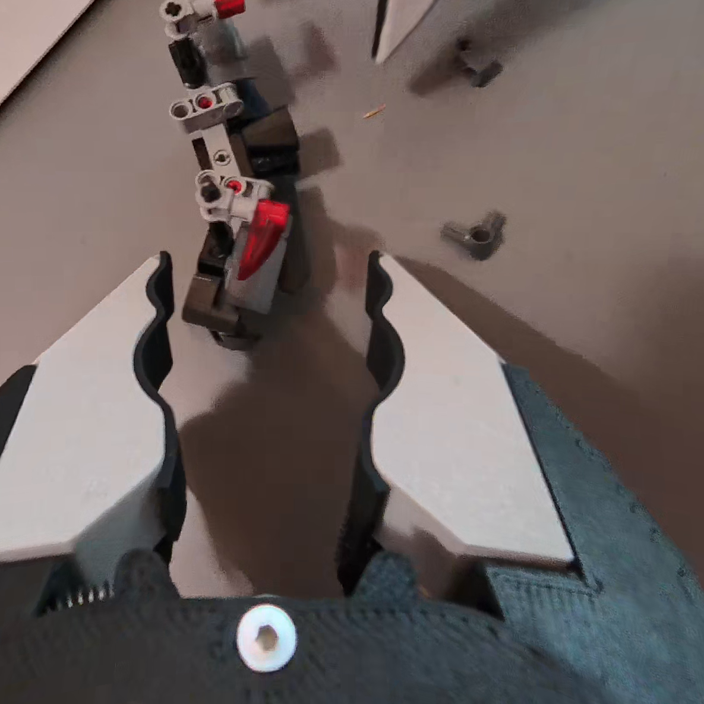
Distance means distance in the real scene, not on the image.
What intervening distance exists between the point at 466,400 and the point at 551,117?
12.2 centimetres

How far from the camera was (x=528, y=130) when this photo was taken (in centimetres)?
16.4

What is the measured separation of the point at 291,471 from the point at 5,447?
9.5cm

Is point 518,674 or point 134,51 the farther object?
point 134,51

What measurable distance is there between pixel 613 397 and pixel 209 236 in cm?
12.5

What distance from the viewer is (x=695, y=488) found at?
152 millimetres

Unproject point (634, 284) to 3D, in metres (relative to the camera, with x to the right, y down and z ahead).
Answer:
(0.081, -0.021, 0.158)

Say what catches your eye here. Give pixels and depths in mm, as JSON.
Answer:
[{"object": "half-built lego model", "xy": [231, 168], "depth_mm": 136}]

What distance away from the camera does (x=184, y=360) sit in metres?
0.157

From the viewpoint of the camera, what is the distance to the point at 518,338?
0.157m

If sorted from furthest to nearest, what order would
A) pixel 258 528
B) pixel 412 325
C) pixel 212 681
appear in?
pixel 258 528
pixel 412 325
pixel 212 681

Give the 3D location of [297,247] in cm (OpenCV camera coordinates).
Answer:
(-2.0, -3.6, 16.1)

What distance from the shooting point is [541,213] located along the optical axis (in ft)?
0.527

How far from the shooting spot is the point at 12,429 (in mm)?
70

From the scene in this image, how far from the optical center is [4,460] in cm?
6.6

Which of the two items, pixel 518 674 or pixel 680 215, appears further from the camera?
pixel 680 215

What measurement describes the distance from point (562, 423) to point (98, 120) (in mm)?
187

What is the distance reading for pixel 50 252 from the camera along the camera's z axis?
16.2cm
